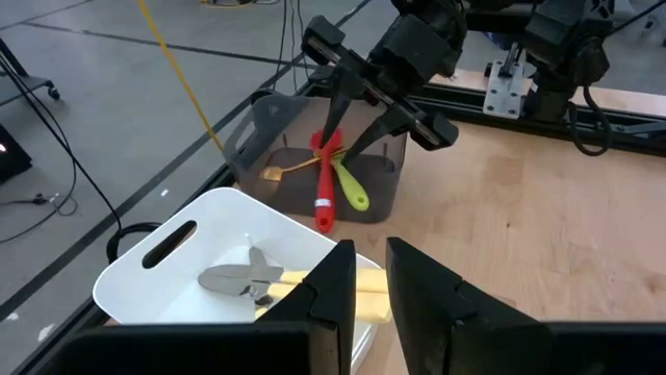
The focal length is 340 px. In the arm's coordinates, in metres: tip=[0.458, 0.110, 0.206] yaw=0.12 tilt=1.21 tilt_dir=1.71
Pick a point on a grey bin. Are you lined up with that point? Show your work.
Grey bin: pixel (255, 130)
Going straight down, the gripper lands: below the picture
Error right in the picture ≈ -0.117 m
Error up in the picture ≈ 0.297 m
Picture right, in the arm's axes = (cos(yaw), sin(yaw)) = (cos(0.12), sin(0.12)) = (0.993, 0.120)
Picture up, in the arm's axes = (-sin(yaw), cos(yaw)) = (-0.120, 0.993)
Move = error right × picture right + error up × picture up = -0.117 × (0.993, 0.120) + 0.297 × (-0.120, 0.993) = (-0.152, 0.281) m
Goal = tip + move = (0.458, 0.110) + (-0.152, 0.281) = (0.306, 0.391) m
Length of the move = √((-0.152)² + 0.281²) = 0.319 m
Lined up (within 0.02 m)? 0.319 ≥ 0.02, so no
